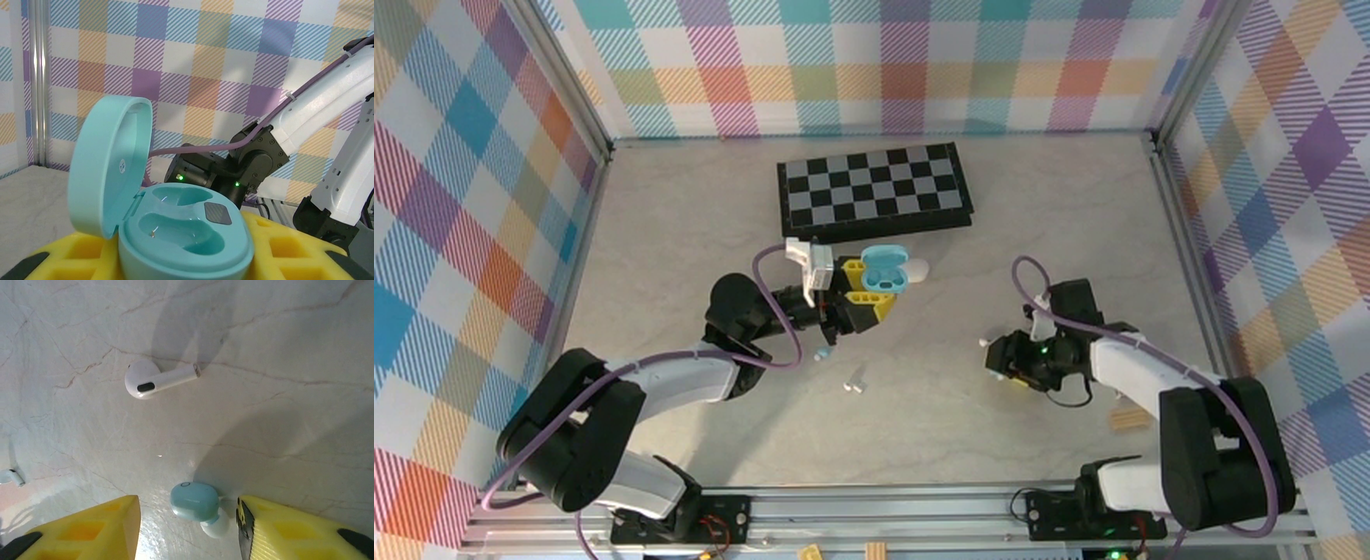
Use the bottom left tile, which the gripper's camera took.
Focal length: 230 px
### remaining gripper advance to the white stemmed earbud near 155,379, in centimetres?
1.5 cm

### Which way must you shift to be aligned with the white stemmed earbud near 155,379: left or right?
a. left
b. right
a.

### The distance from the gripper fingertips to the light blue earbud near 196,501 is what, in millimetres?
4 mm

